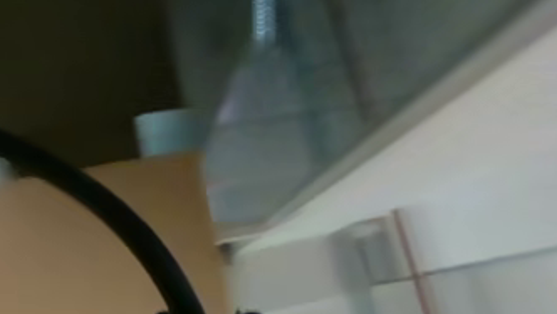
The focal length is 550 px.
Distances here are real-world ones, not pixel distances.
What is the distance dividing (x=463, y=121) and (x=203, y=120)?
69.1 cm

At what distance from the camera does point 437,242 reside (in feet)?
10.77

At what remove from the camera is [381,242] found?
3.58m

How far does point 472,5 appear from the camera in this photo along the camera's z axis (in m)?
1.07

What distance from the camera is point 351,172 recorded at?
1.83 meters

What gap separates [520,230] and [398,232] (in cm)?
64.7

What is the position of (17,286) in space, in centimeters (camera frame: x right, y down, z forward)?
(-46.8, 23.2, 92.9)

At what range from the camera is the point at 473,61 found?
3.750 ft

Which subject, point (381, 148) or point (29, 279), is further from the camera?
point (381, 148)

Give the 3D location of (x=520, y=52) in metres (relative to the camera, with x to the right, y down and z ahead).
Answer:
(0.427, -0.186, 1.027)

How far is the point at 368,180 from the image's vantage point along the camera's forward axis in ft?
6.93

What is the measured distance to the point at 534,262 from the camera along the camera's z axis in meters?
3.14

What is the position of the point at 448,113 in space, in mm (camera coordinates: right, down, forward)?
(399, -105, 1358)

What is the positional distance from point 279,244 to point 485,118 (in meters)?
2.57

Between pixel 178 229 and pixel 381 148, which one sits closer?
pixel 178 229

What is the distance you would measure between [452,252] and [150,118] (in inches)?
100.68

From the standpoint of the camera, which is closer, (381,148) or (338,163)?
(381,148)

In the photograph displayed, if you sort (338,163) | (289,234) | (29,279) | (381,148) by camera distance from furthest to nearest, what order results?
1. (289,234)
2. (338,163)
3. (381,148)
4. (29,279)

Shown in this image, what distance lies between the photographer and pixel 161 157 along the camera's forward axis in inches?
41.85

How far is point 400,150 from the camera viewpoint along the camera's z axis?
1679 millimetres

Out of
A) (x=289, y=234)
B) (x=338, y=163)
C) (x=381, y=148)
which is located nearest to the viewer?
(x=381, y=148)

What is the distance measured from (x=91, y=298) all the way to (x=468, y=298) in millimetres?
2893

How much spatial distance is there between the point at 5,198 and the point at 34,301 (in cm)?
19.8
